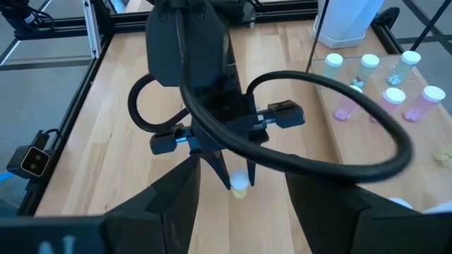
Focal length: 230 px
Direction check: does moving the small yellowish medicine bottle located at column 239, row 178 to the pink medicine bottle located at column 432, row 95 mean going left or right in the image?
Right
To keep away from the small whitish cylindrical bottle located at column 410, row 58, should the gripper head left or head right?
Left
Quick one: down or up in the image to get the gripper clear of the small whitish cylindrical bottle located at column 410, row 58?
Down
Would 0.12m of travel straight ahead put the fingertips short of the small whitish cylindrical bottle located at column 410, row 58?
Yes
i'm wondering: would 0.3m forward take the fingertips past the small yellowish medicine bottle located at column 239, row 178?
Yes
